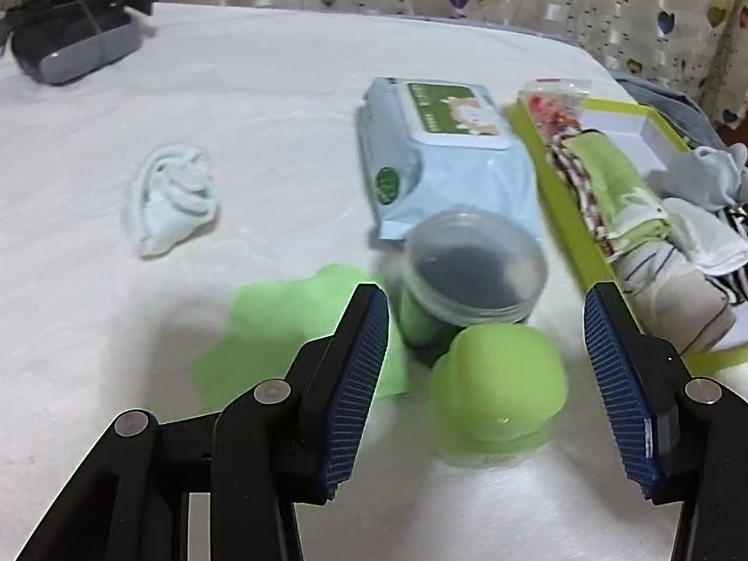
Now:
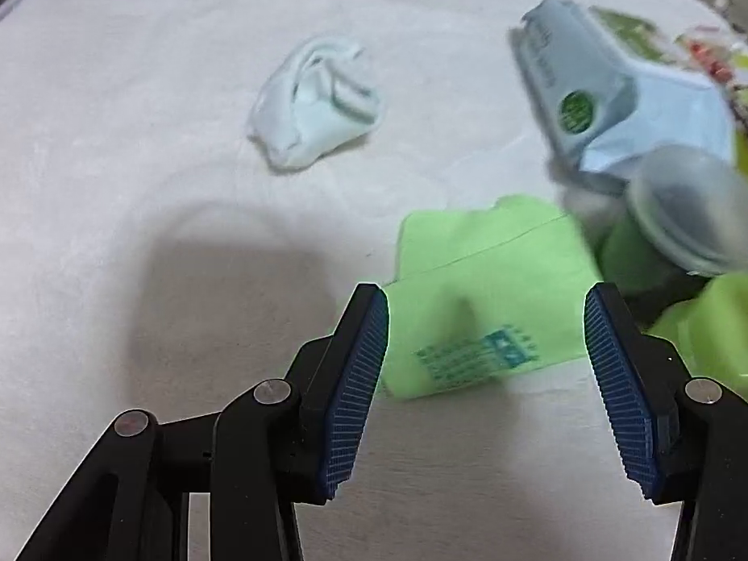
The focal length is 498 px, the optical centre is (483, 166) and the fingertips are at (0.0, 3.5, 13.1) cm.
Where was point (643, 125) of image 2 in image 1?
[431, 194]
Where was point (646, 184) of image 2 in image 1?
[413, 252]
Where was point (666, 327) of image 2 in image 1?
[436, 377]
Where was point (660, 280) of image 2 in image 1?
[432, 334]
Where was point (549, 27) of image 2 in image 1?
[372, 107]
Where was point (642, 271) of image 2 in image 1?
[422, 327]
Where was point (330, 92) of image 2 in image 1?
[169, 194]
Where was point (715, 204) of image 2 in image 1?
[485, 261]
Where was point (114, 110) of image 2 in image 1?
[25, 211]
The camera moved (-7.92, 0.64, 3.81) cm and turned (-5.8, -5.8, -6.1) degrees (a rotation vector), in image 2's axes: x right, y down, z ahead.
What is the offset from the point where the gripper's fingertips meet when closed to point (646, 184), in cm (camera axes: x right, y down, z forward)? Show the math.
In image 1: (413, 252)
Lens distortion: small
With the camera's turn undone = (413, 252) rotated by (5.8, 5.8, 6.1) degrees = (458, 195)
Disparity in x = 458 - 646 = -188 px
Pixels from centre = 458 - 483 = -25 px
Depth = (focal length * move right - pixels from centre * move ahead) / disparity = (498 * (-7.92) - (-25) * 3.81) / (-188) = (-3944.16 - (-95.25)) / (-188) = -3848.91 / (-188) = 20.5 cm
Right of the camera ~ 6.9 cm
Down from the camera ~ 0.8 cm
From the fingertips = (right, down, depth) - fingertips = (6.9, 0.8, 20.5) - (0.0, 3.5, 13.1) = (6.9, -2.7, 7.4) cm
Between the fingers? no
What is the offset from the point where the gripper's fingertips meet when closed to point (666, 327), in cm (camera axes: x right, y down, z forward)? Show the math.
In image 1: (436, 377)
Lens distortion: too large to triangulate
Depth ~ 17.5 cm
Right of the camera ~ 7.0 cm
Down from the camera ~ 6.2 cm
From the fingertips = (right, down, depth) - fingertips = (7.0, 6.2, 17.5) - (0.0, 3.5, 13.1) = (7.0, 2.7, 4.4) cm
Between the fingers? no
